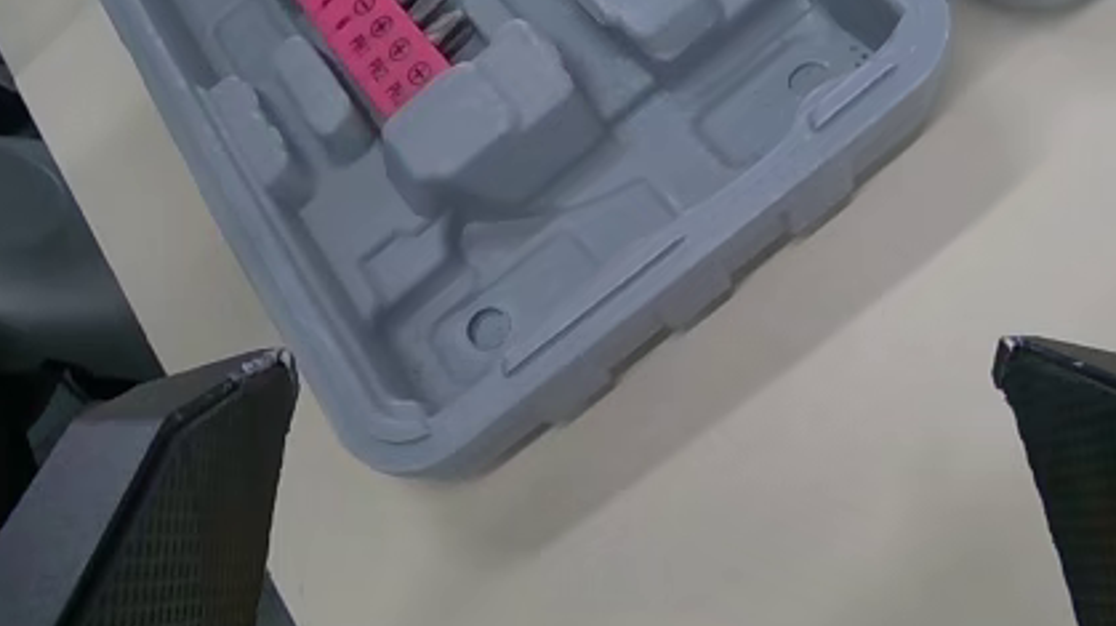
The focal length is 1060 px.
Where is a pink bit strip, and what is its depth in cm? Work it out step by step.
Location: (390, 57)
Opposite edges: (334, 53), (396, 2)
Span in the image = sqrt((396 - 334)^2 + (53 - 2)^2) = 80 px
Actual span ≈ 1.6 cm
Depth = focal length * actual span / span in the image = 1060 * 1.6 / 80 = 21.2 cm
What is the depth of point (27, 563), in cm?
6.3
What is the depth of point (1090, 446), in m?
0.085
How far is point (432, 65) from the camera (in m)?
0.198
